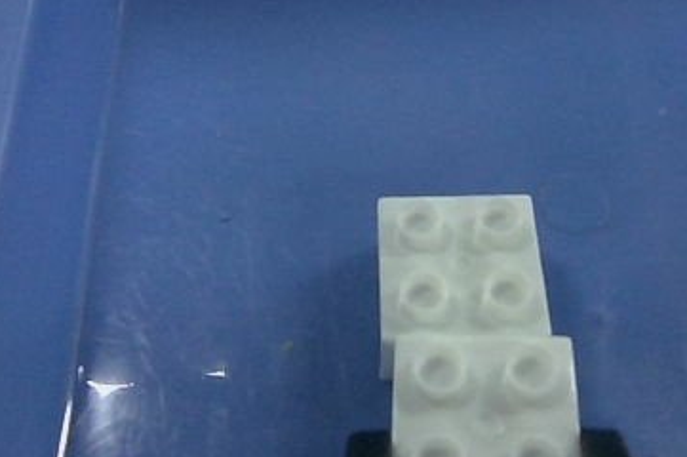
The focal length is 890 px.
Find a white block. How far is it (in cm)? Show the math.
Pixel: (484, 404)
Edge pixels: (392, 440), (577, 440)
Apparent span = 577 - 392 = 185 px
True span ≈ 3.1 cm
Distance = focal length × true span / apparent span = 890 × 3.1 / 185 = 14.9 cm
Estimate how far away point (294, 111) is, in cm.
21.9
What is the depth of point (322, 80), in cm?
22.5
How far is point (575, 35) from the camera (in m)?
0.238
